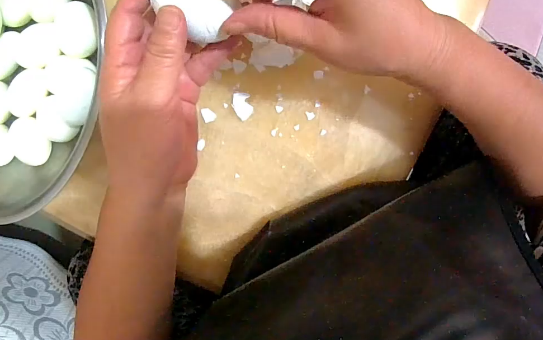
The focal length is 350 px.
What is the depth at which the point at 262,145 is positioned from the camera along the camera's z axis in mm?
320

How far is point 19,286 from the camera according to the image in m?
0.52

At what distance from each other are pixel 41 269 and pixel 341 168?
0.64 metres

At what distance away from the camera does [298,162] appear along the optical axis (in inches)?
12.83

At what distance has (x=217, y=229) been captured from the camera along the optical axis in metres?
0.34

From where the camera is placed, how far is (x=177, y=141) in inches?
8.10

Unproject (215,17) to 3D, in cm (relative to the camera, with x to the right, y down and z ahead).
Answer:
(-3.0, -8.9, 18.5)

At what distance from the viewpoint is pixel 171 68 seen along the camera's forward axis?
180 mm

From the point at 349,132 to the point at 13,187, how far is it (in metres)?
0.33

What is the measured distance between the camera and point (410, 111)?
0.32 m

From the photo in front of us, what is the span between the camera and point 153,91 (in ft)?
0.59

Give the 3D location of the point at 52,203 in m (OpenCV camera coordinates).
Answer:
(-0.236, 0.032, 0.318)

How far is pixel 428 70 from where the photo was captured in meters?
0.18

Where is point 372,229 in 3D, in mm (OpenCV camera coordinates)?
(71, 40, 233)

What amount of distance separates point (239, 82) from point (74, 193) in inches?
8.18
